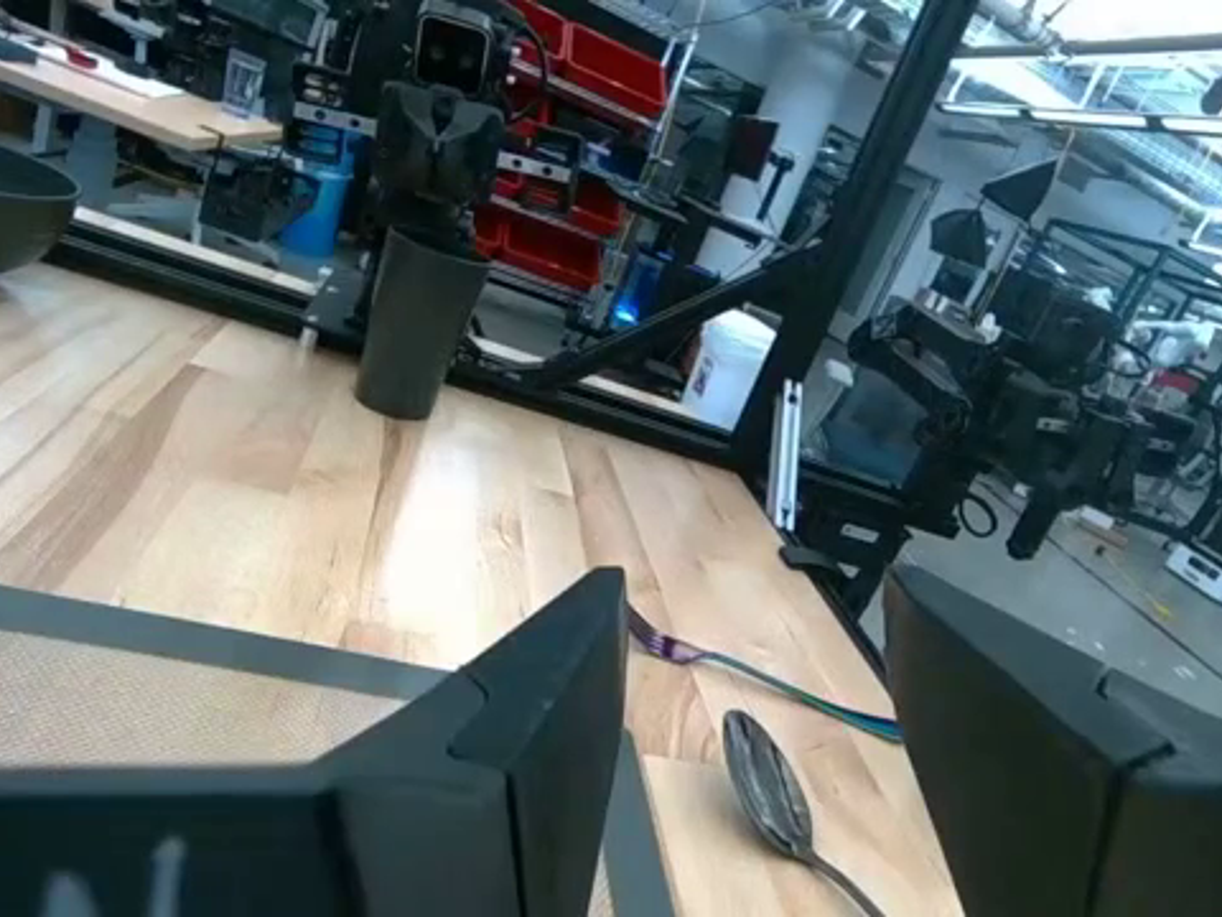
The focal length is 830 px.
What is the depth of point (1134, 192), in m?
4.547
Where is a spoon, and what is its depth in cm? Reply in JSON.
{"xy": [762, 773], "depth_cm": 37.4}
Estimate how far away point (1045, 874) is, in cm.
6.8
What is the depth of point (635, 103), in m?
4.339
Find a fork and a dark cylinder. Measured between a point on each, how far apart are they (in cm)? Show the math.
Fork: pixel (660, 645), depth: about 47.3 cm
Dark cylinder: pixel (434, 271), depth: about 58.4 cm
Gap in the image plane: about 29.2 cm
Depth gap = 58.4 - 47.3 = 11.1 cm
Straight-line distance = sqrt(gap in the image plane^2 + depth gap^2) = sqrt(29.2^2 + 11.1^2) = 31.2 cm
